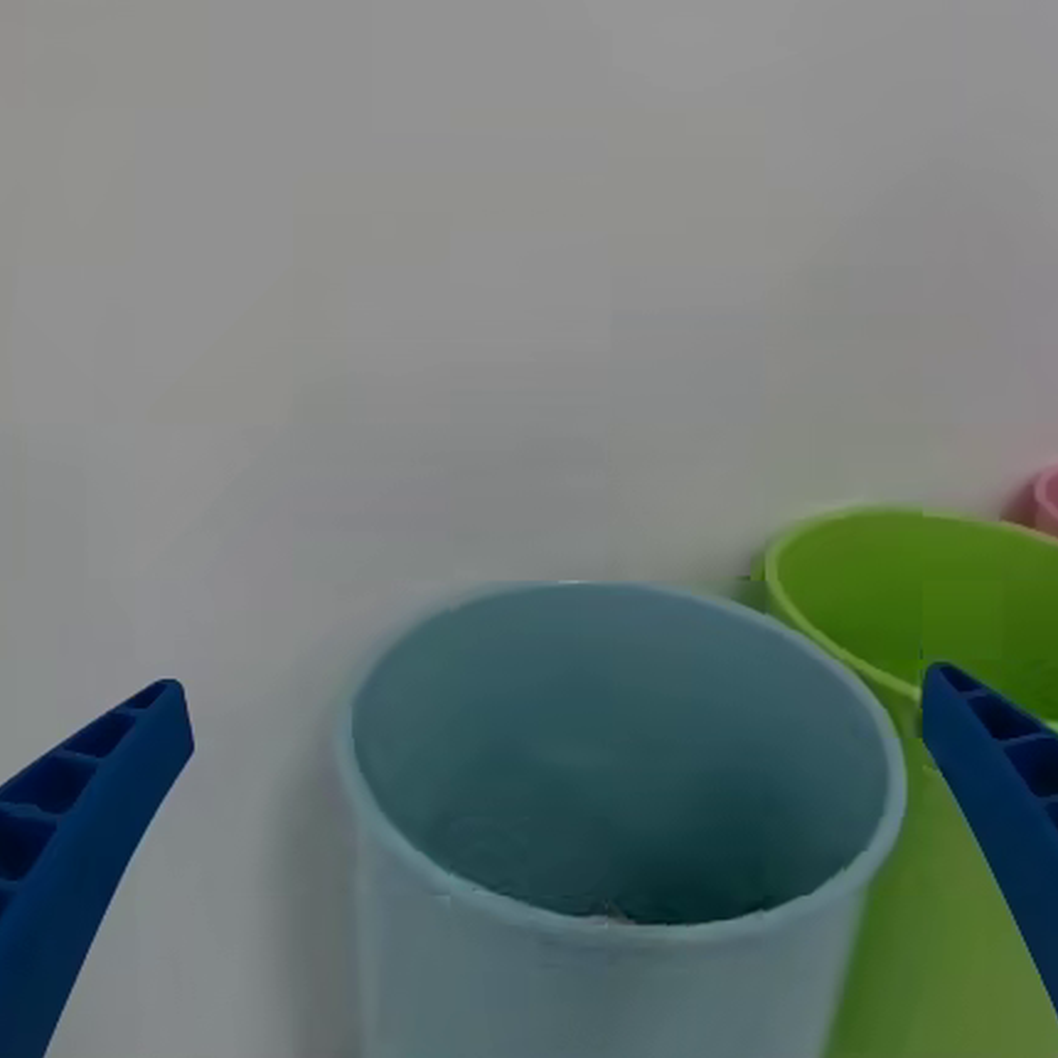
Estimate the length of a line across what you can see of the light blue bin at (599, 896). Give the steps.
Physical size ≈ 13.0 cm
Edge pixels: (360, 896), (862, 896)
Size in the image = 862 - 360 = 502 px
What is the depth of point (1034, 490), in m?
0.493
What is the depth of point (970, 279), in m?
0.430
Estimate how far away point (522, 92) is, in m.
0.303
